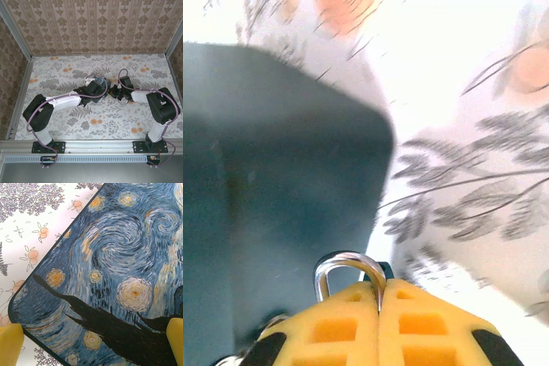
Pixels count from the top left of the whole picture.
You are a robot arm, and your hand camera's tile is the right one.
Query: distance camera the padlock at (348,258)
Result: From the lens, the padlock at (348,258) is about 87 mm away.
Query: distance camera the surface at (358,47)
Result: From the lens, the surface at (358,47) is about 109 mm away.
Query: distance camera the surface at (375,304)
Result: From the lens, the surface at (375,304) is about 76 mm away.
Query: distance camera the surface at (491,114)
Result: From the lens, the surface at (491,114) is about 79 mm away.
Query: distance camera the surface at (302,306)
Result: From the lens, the surface at (302,306) is about 113 mm away.
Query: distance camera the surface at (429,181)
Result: From the lens, the surface at (429,181) is about 99 mm away.
